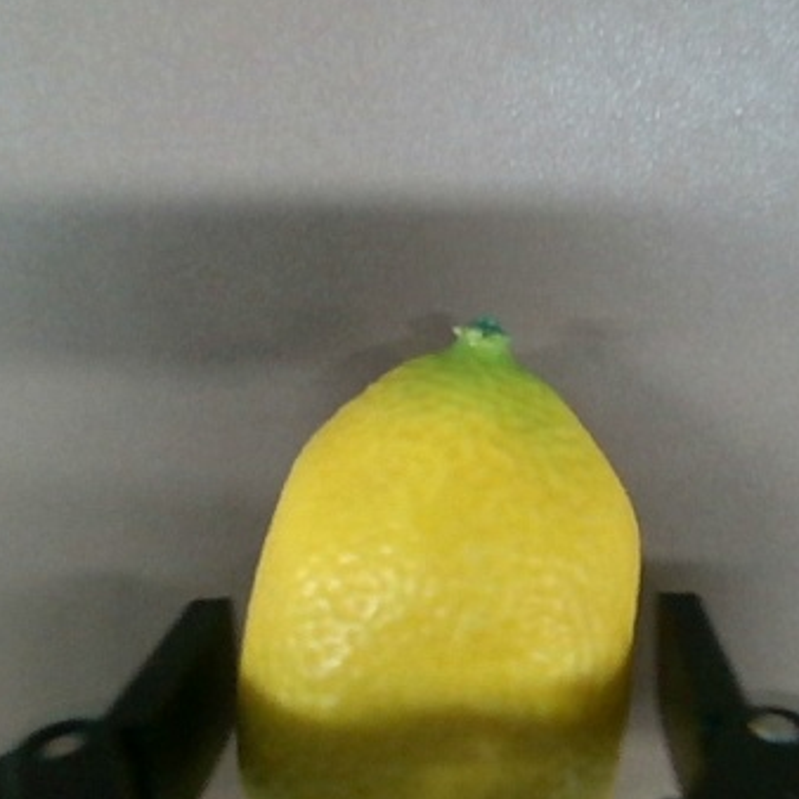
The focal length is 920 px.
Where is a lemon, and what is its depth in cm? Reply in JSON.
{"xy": [436, 667], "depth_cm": 11.2}
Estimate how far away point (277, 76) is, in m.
0.161
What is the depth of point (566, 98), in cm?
16.0
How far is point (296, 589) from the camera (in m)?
0.120
